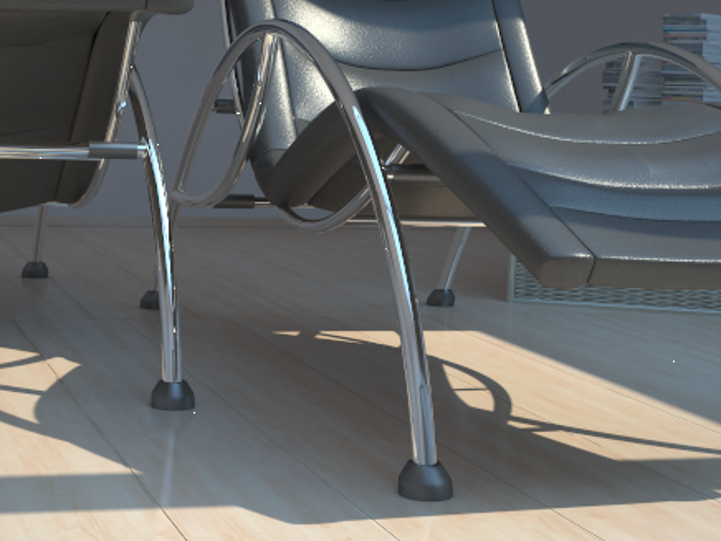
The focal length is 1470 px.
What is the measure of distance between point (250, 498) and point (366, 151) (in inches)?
22.0

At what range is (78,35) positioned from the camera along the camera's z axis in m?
2.58

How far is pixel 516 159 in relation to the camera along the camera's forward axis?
2.08 meters

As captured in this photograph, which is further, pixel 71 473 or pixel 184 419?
pixel 184 419

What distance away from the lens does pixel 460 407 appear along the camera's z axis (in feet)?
8.45

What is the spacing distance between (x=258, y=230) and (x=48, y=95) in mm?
3057

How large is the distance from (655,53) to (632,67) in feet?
0.34

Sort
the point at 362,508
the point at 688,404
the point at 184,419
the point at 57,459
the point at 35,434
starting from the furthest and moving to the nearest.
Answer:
the point at 688,404, the point at 184,419, the point at 35,434, the point at 57,459, the point at 362,508

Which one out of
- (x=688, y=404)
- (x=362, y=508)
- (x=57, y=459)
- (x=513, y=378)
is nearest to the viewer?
(x=362, y=508)

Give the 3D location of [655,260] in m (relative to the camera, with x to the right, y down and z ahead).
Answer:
(0.38, -0.01, 1.88)

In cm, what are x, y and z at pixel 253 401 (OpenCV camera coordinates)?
(-19, 23, 255)

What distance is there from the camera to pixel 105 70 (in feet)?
8.87

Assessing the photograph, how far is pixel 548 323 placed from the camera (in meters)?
3.62

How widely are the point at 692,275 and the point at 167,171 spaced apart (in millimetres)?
4028

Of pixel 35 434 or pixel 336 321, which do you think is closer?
pixel 35 434

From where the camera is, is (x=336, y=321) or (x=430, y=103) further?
(x=336, y=321)

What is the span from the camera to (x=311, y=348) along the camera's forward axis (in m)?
3.12

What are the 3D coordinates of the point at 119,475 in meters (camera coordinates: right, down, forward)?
(-0.33, 0.28, 2.02)

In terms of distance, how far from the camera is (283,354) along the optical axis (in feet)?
9.91

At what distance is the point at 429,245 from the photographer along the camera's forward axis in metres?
5.46

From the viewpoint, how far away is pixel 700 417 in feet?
8.47

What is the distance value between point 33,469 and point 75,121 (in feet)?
3.22

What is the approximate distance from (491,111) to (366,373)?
77 centimetres
